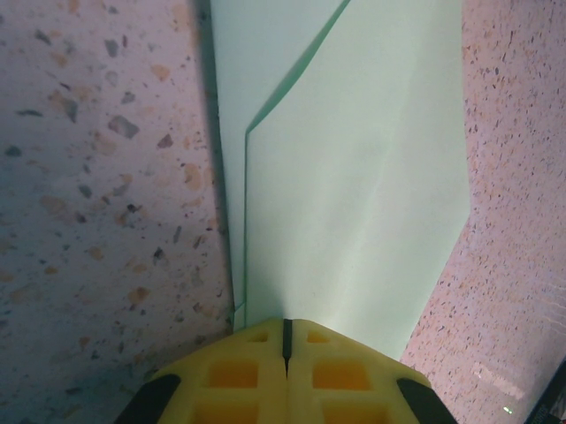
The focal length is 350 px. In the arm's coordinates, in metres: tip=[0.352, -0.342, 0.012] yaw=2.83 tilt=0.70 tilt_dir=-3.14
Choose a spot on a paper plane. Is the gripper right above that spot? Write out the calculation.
Paper plane: at (354, 177)
Where the gripper would land: (281, 332)
Error right in the picture ≈ 0.024 m
Error up in the picture ≈ 0.041 m
Picture right, in the arm's axes = (cos(yaw), sin(yaw)) = (cos(2.83), sin(2.83)) = (-0.952, 0.307)
Picture up, in the arm's axes = (-sin(yaw), cos(yaw)) = (-0.307, -0.952)
Move = error right · picture right + error up · picture up = 0.024 · (-0.952, 0.307) + 0.041 · (-0.307, -0.952) = (-0.035, -0.032) m
New position = tip + move = (0.352, -0.342) + (-0.035, -0.032) = (0.317, -0.374) m
Distance to move = √((-0.035)² + (-0.032)²) = 0.047 m
Lined up (within 0.02 m)? 0.047 ≥ 0.02, so no
